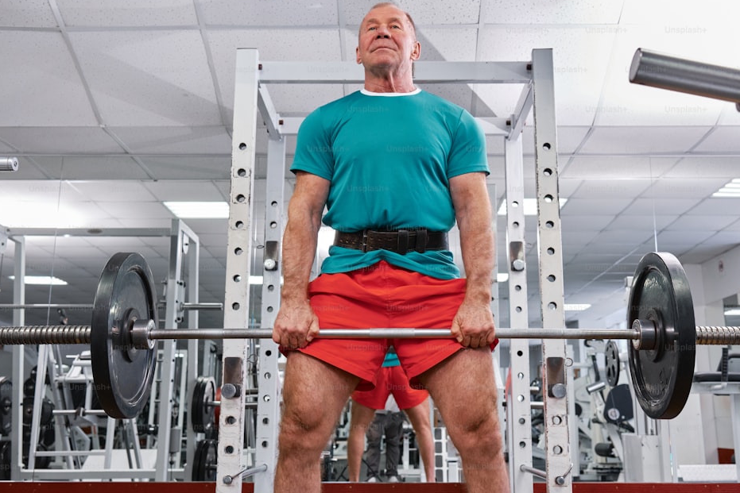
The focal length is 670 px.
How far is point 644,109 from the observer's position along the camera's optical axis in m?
4.13

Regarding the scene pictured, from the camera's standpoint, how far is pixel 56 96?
13.0 ft

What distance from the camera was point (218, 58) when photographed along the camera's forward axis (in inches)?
143

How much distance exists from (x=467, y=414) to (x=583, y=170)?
400 centimetres

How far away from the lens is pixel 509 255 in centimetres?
264

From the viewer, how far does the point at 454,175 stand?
68.9 inches

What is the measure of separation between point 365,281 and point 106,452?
140 inches

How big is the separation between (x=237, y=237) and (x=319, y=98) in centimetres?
238

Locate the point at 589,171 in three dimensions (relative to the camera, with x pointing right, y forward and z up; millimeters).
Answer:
(1691, 5165, 582)

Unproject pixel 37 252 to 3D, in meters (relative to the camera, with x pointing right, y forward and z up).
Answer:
(-2.44, 4.91, -0.04)

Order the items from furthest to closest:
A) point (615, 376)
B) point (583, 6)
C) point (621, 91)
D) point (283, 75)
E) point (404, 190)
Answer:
point (615, 376)
point (621, 91)
point (583, 6)
point (283, 75)
point (404, 190)

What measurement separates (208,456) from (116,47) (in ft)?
9.14

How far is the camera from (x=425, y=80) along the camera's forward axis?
223 cm

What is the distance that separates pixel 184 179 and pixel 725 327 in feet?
14.8

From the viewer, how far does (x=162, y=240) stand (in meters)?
5.67

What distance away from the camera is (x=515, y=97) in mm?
3985

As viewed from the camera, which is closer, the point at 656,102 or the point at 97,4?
the point at 97,4

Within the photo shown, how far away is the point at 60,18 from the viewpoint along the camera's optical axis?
3.34m

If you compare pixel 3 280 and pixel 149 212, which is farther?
pixel 149 212

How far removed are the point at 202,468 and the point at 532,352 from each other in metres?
9.82

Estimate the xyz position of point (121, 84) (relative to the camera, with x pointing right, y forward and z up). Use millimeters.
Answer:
(-1435, 3854, 936)

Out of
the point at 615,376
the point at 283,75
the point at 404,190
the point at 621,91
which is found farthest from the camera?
the point at 615,376
